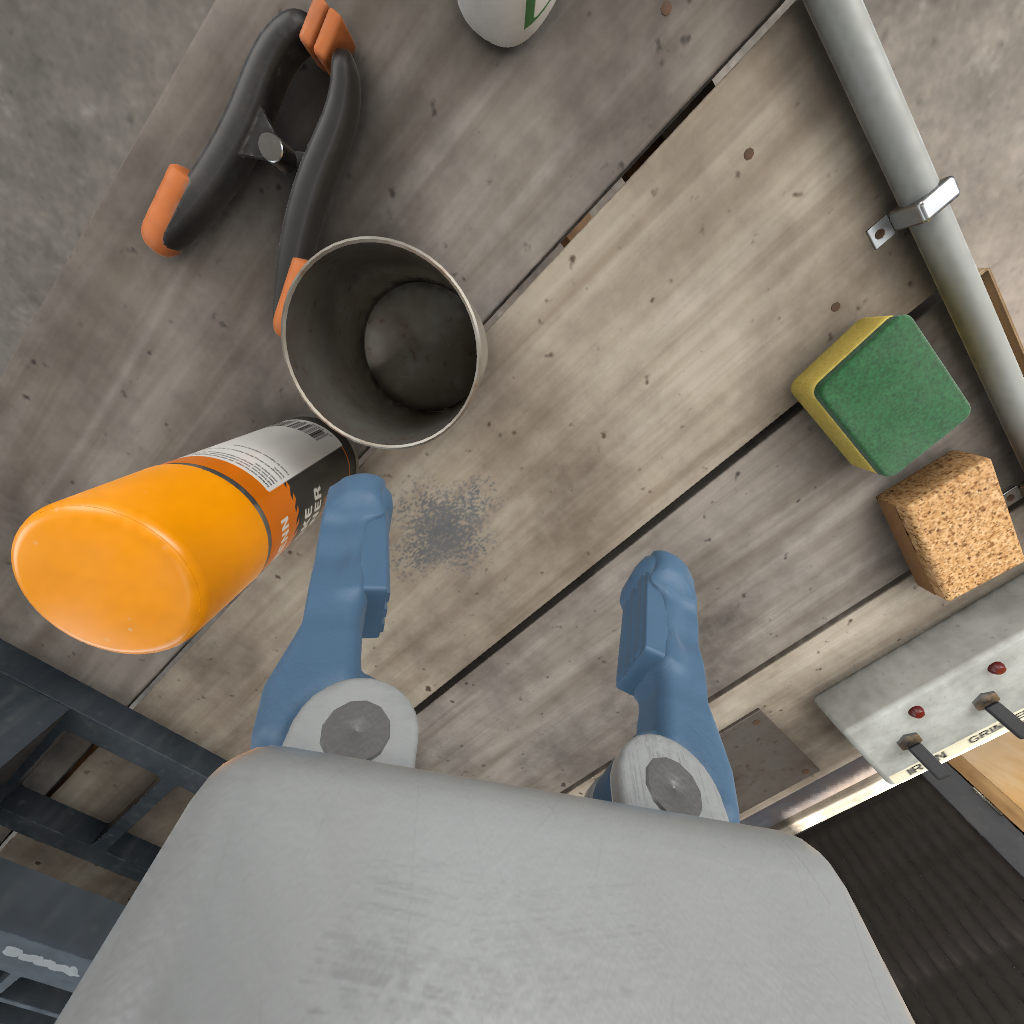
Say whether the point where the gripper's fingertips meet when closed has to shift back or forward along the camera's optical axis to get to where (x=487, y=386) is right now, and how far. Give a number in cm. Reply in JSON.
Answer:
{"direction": "forward", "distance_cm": 16.7}

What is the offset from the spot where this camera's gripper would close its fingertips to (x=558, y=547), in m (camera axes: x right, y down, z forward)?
(0.038, 0.021, 0.217)

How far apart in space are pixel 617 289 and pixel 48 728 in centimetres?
58.4

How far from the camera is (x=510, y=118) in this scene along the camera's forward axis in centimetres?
23.4

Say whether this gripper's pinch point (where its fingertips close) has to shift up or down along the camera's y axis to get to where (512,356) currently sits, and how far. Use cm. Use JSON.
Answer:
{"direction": "up", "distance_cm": 11.7}

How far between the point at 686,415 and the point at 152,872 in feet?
1.074

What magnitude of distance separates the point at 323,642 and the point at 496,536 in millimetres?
265

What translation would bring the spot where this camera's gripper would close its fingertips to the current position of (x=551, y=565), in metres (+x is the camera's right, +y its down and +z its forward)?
(0.033, 0.036, 0.224)

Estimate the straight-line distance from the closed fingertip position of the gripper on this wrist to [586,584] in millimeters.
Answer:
247

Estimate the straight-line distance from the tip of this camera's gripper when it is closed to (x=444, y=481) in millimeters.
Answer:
203

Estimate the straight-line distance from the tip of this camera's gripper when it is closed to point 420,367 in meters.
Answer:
0.203

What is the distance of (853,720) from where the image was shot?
374mm

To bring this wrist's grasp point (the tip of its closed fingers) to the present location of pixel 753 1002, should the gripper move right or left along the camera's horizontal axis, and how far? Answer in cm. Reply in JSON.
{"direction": "right", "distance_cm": 2.0}

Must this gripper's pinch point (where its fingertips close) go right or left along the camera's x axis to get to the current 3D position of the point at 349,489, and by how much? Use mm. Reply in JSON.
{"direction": "left", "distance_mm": 41}

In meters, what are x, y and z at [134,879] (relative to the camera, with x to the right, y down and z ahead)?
(-0.428, 0.417, 0.461)

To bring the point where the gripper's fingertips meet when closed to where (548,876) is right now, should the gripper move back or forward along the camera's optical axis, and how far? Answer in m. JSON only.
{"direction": "back", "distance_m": 0.084}

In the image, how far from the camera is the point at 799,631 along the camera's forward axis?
0.381 meters

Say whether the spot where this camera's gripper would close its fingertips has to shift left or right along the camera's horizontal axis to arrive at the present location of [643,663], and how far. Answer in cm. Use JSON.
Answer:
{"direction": "right", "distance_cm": 2.9}

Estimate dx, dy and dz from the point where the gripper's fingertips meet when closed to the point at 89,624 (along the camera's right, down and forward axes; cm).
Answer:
(-15.6, 3.2, 2.6)

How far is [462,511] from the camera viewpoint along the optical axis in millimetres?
325
